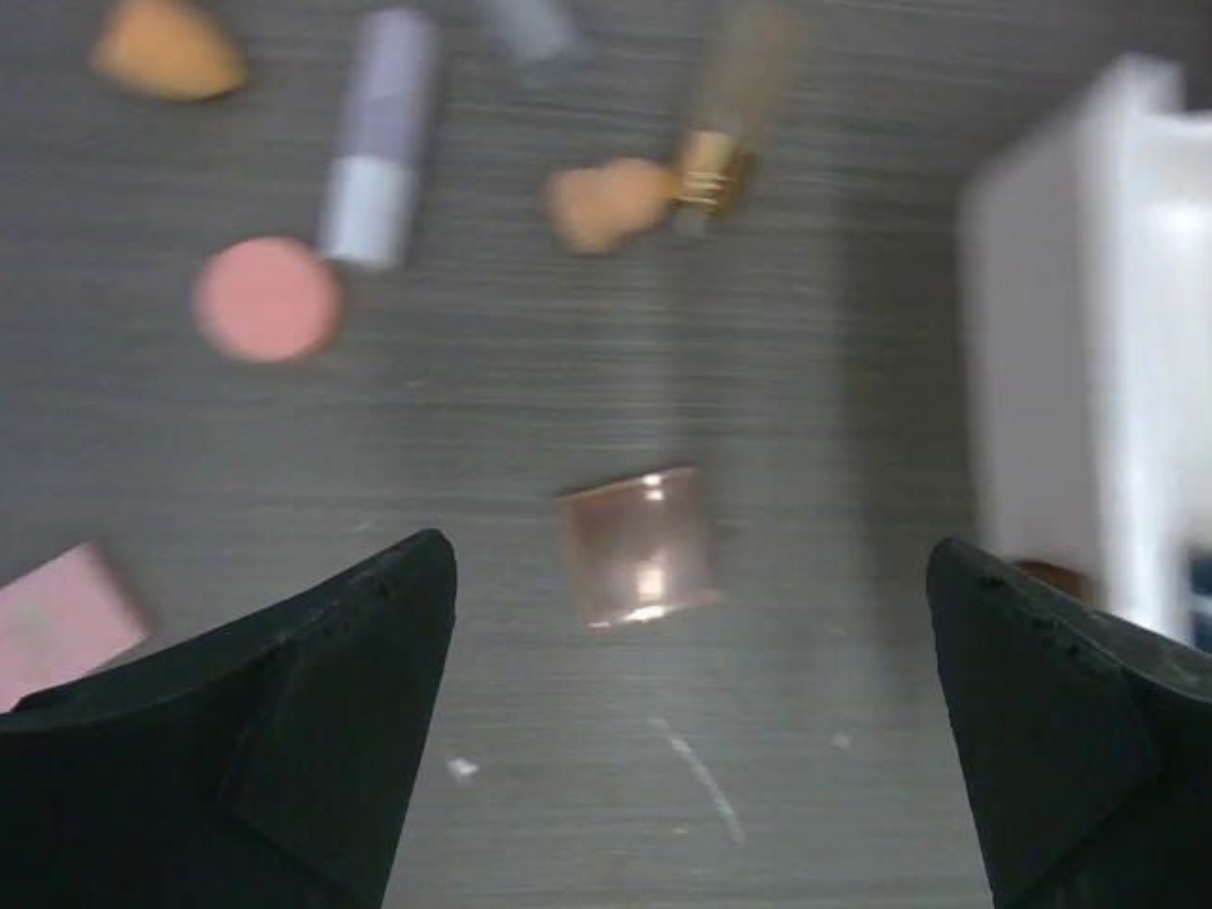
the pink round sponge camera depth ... 14.4 inches
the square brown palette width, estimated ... 2.8 inches
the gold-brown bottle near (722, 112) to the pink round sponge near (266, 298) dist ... 9.0 inches
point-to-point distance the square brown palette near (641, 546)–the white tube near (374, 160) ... 8.4 inches
